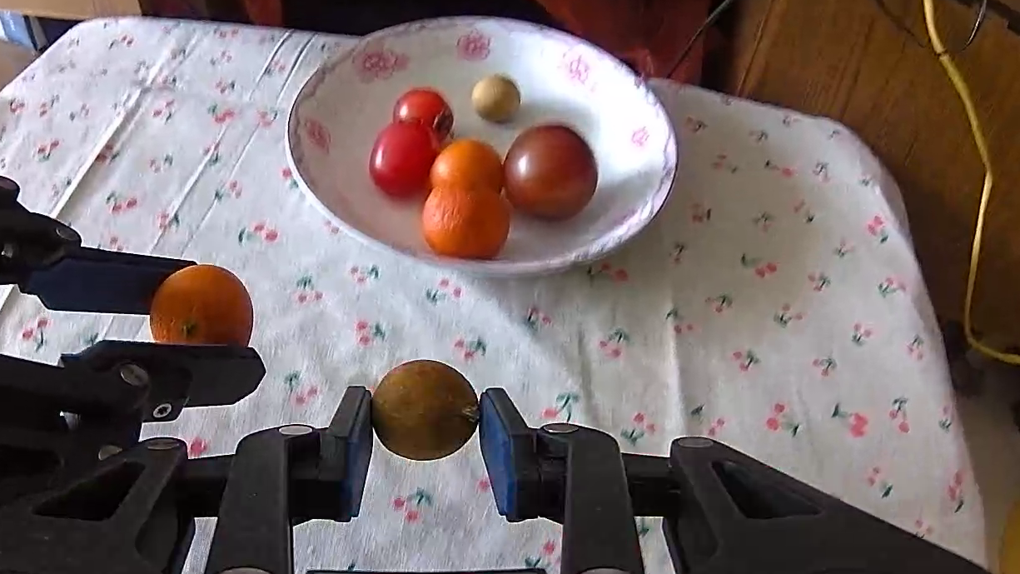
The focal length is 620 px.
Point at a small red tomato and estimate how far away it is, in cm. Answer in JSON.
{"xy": [406, 149], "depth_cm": 27.1}
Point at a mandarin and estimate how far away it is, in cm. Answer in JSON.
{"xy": [470, 164], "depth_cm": 26.0}
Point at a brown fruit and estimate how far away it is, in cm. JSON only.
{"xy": [425, 404], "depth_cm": 13.8}
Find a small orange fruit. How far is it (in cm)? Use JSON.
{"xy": [202, 303], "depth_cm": 15.8}
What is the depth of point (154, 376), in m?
0.128
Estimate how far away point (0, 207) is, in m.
0.136
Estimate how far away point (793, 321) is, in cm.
24.2
